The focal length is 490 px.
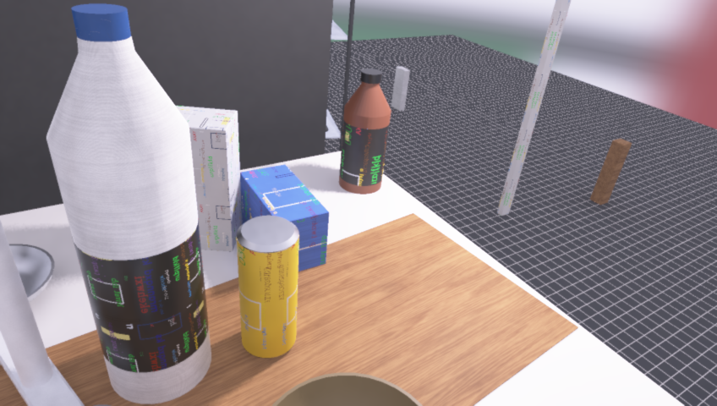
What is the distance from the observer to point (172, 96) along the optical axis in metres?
0.787

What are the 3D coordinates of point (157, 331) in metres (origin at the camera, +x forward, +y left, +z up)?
(0.378, 0.155, -0.099)

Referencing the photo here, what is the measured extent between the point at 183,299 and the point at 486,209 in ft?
7.695

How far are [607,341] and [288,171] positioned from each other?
1.667 metres

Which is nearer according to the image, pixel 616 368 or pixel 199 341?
pixel 199 341

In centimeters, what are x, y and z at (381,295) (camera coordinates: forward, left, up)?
(56.0, -2.7, -10.6)

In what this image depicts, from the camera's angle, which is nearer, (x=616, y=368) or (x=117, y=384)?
(x=117, y=384)

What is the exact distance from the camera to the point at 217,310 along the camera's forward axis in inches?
20.35

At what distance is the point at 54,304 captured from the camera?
507mm

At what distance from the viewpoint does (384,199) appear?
2.458ft

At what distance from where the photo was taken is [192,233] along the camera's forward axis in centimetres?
37.0

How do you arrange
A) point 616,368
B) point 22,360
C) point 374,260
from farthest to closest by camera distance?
point 374,260 > point 616,368 > point 22,360

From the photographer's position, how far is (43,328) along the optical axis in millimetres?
479

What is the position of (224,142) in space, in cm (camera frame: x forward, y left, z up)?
(53.0, 14.5, 6.5)

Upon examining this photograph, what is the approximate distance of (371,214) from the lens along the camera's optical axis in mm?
709

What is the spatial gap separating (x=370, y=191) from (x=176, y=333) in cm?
42.0

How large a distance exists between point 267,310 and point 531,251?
81.02 inches

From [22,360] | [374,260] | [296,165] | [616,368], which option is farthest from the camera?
[296,165]

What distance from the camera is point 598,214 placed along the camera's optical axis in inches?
103.89

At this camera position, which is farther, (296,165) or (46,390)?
(296,165)

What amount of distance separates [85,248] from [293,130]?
63.2 centimetres

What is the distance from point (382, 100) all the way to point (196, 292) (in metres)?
0.409

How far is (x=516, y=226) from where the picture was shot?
246.3cm
